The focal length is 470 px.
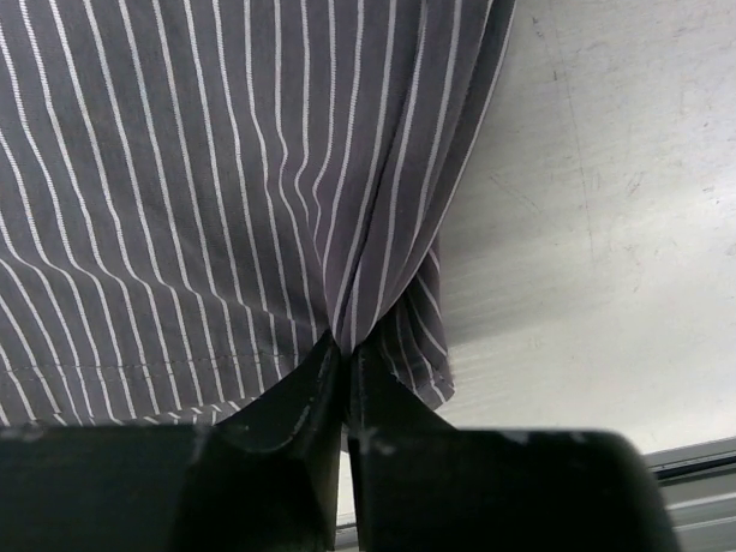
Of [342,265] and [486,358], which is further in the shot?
[486,358]

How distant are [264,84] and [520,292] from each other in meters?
0.09

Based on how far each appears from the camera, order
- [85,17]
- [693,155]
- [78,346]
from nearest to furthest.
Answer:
1. [85,17]
2. [693,155]
3. [78,346]

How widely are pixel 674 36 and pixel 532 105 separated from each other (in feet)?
0.12

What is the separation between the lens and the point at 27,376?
154 millimetres

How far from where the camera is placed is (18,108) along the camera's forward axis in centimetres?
11.5

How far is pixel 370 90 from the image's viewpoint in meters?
0.11

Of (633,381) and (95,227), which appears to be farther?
(633,381)

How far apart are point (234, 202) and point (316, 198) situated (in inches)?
0.88

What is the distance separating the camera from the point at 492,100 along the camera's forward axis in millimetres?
118

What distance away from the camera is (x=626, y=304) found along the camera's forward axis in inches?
5.89

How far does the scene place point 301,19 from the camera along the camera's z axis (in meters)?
0.11

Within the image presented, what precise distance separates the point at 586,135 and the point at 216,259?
0.349 feet

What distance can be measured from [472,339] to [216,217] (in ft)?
0.29

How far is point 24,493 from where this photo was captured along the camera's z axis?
3.0 cm

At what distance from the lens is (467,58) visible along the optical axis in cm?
10.9

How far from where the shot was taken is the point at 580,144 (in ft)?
0.41

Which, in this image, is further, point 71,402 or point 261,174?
point 71,402

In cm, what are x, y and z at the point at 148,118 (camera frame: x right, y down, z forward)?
(-5.5, -3.9, 11.7)

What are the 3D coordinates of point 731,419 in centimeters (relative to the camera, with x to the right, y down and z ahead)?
(13.9, 5.5, 17.7)

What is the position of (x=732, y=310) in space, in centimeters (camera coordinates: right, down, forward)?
(11.9, 1.1, 15.2)

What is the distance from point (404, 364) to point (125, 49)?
0.380 feet

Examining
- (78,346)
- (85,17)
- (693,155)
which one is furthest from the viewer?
(78,346)
